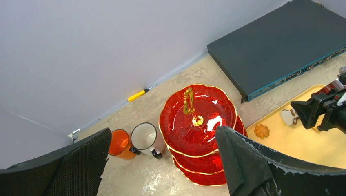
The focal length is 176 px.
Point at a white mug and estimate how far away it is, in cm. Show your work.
Pixel: (145, 138)
Edge pixels: (145, 153), (152, 124)
Apparent size = √((152 − 145)² + (153 − 124)²) = 30 px
True size ≈ 9.0 cm
Distance = focal length × true size / apparent size = 176 × 9.0 / 30 = 52.8 cm
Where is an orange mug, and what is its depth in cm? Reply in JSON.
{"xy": [119, 144], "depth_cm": 61.9}
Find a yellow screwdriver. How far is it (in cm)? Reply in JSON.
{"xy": [138, 95], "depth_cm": 75.0}
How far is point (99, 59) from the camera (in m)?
0.594
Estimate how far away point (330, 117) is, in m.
0.327
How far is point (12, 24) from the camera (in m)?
0.432
